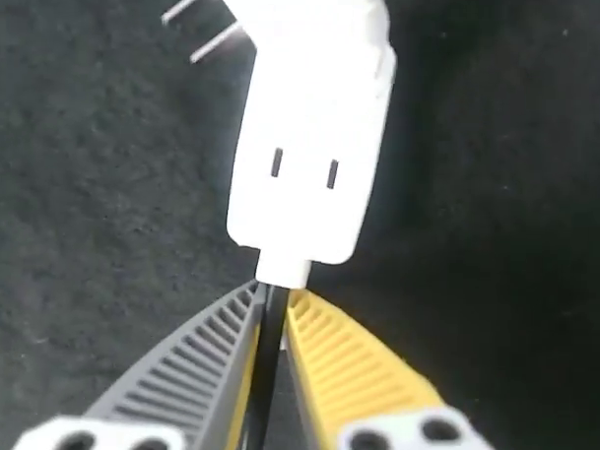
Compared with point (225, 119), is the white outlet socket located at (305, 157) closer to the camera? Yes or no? yes
